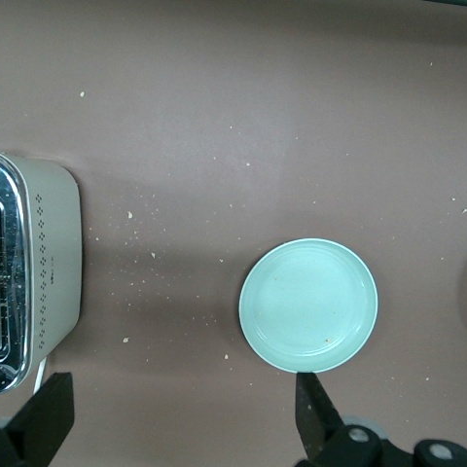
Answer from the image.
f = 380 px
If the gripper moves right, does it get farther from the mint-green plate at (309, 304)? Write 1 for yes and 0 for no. 0
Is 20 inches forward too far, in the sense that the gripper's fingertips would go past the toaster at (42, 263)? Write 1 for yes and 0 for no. 1
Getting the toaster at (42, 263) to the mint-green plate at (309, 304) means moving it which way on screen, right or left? right
